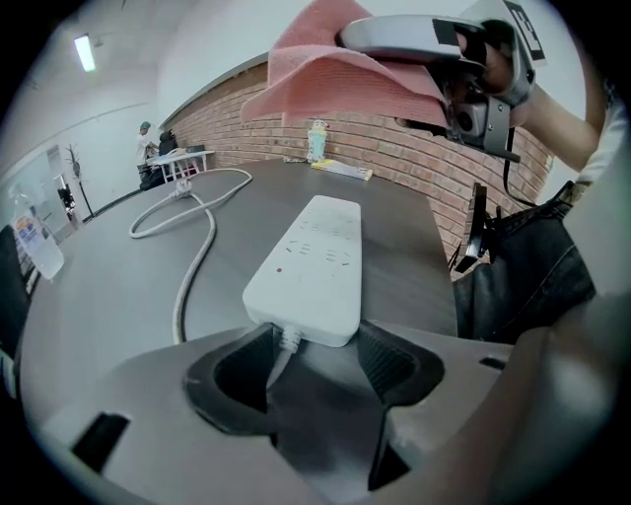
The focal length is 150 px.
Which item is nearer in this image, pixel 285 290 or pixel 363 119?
pixel 285 290

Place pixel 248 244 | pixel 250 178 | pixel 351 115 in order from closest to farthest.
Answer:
1. pixel 248 244
2. pixel 250 178
3. pixel 351 115

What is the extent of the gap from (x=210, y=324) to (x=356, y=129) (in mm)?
913

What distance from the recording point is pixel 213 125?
1141mm

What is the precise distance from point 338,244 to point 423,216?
13.53 inches

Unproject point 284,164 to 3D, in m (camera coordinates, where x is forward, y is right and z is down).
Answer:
(0.654, -0.159, -0.415)

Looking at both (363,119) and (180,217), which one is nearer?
(180,217)

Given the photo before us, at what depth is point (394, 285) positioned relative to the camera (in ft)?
0.517

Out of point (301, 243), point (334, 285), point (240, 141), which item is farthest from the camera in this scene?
point (240, 141)

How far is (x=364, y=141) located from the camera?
2.124ft

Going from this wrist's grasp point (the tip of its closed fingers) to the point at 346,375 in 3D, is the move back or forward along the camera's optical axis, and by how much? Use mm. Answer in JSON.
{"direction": "back", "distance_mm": 24}

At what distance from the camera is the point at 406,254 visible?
20.7 centimetres

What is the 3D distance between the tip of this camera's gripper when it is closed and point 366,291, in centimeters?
5.8

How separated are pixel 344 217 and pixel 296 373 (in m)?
0.189

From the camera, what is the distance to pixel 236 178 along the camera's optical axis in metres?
0.413

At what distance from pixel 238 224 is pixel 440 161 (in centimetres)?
82.8

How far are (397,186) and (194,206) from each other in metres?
0.742

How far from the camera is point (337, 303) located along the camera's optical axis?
0.331 feet

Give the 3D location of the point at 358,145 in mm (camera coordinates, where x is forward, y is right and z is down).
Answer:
(673, 214, -548)

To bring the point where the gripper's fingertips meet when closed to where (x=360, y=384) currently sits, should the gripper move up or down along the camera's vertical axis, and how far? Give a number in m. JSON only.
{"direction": "down", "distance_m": 0.041}

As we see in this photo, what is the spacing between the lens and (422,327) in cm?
11.8

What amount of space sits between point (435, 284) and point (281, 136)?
3.793 ft

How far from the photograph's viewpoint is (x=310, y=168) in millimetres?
625

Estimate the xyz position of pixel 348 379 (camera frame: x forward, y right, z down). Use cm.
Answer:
(8.4, 2.2, 9.1)

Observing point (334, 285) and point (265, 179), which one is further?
point (265, 179)

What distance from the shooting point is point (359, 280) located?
0.401 ft

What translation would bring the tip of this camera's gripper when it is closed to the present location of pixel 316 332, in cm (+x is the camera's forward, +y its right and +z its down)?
(-2.0, -0.8, 0.1)
